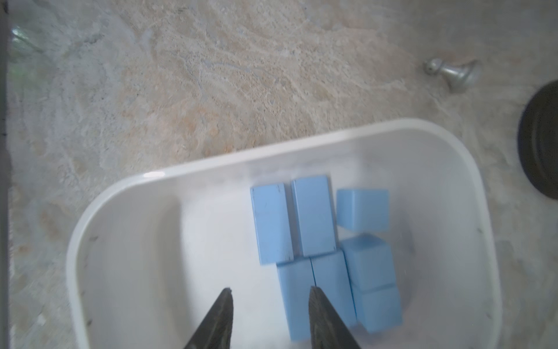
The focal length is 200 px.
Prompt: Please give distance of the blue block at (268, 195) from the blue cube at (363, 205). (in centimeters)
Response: Around 7.4 centimeters.

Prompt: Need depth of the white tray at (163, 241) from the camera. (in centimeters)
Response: Around 17.2 centimeters.

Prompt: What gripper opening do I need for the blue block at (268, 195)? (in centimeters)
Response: Around 2.7 centimeters.

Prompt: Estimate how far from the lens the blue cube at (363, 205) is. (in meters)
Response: Around 0.151 meters.

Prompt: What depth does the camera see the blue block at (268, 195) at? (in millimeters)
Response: Around 158 millimeters.

